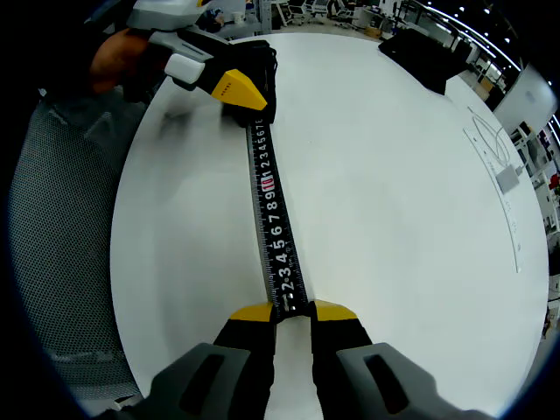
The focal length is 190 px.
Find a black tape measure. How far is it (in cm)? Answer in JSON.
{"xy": [278, 254], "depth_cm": 12.4}
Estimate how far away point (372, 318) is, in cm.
12.0
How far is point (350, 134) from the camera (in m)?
0.182
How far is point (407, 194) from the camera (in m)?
0.157
